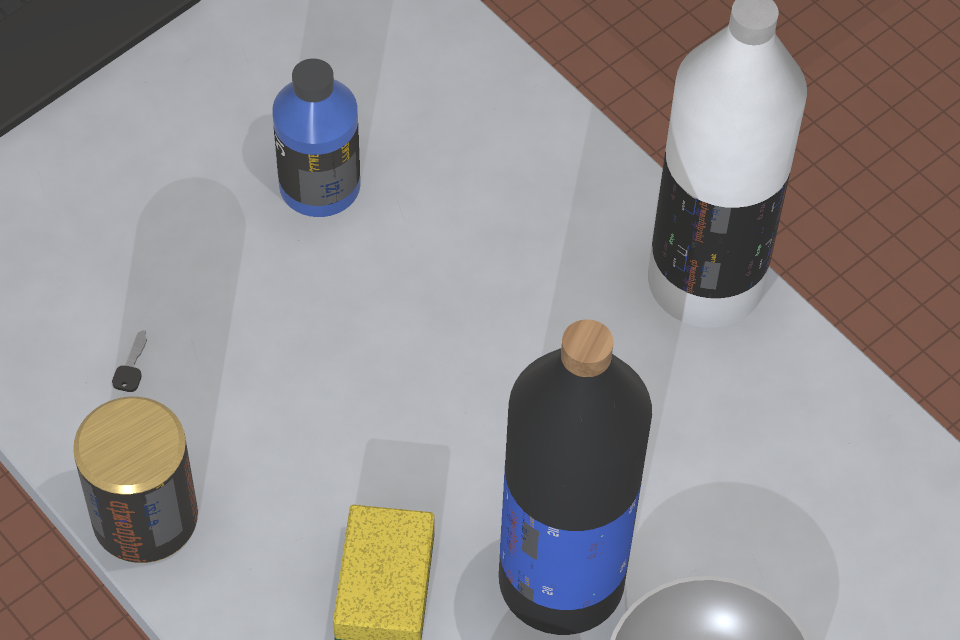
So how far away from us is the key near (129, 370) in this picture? 1.7 m
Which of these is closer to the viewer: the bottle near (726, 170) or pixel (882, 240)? The bottle near (726, 170)
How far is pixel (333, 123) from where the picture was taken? 1.7 m
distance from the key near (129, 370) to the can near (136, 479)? 0.2 m
